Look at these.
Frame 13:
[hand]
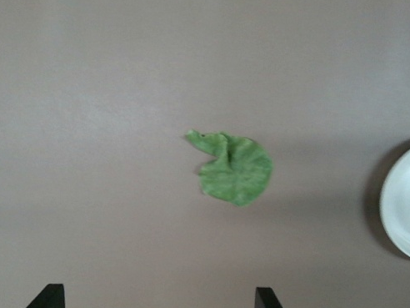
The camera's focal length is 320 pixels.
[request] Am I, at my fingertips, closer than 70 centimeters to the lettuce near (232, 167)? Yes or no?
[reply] Yes
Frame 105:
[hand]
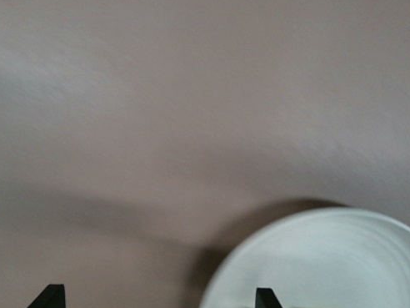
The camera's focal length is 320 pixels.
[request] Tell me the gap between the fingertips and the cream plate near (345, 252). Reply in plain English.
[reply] Distance from the fingertips to the cream plate near (345, 252): 16.5 centimeters.
